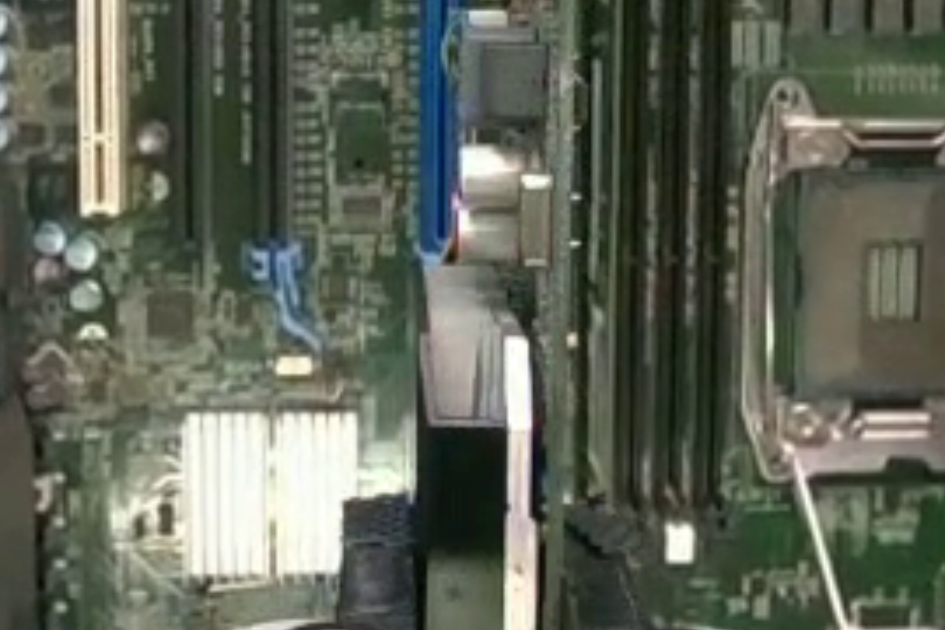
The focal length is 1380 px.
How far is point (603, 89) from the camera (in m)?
0.342
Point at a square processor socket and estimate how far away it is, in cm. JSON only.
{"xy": [904, 306], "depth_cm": 34.9}
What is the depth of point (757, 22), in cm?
34.5
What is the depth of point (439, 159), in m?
0.341
